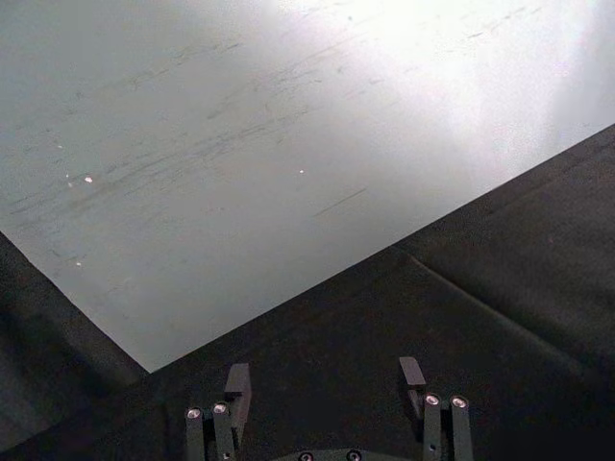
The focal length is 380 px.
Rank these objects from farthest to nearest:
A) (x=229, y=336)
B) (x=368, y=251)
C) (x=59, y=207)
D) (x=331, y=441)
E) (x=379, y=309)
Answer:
(x=368, y=251), (x=59, y=207), (x=229, y=336), (x=379, y=309), (x=331, y=441)

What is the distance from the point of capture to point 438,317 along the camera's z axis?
12.72 inches

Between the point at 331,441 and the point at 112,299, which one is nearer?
the point at 331,441

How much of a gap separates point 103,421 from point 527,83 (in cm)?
92.4

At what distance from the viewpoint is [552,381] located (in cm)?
25.0

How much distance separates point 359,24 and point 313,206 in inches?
12.88

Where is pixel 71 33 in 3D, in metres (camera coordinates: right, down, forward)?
(-0.331, -0.267, 0.523)

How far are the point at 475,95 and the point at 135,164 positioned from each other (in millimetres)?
652

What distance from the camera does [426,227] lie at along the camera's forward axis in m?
0.44

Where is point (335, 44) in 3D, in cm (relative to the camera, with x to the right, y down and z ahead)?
(4.6, -30.6, 64.1)

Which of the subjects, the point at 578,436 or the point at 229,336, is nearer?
the point at 578,436

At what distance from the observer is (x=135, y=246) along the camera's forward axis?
0.64 m

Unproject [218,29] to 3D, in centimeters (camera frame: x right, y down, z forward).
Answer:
(-13.9, -30.0, 57.8)

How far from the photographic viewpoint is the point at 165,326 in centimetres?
69.8

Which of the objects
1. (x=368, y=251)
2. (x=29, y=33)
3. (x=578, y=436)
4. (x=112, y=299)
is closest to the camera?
(x=578, y=436)

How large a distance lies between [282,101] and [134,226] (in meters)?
0.32

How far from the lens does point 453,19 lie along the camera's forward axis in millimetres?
694

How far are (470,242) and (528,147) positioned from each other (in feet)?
1.94

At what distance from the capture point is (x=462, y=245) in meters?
0.39

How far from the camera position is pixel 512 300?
31.0 cm

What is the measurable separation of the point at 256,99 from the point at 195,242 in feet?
0.88

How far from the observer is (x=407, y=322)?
33.1cm

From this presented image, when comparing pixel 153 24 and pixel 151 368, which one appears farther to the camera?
pixel 151 368
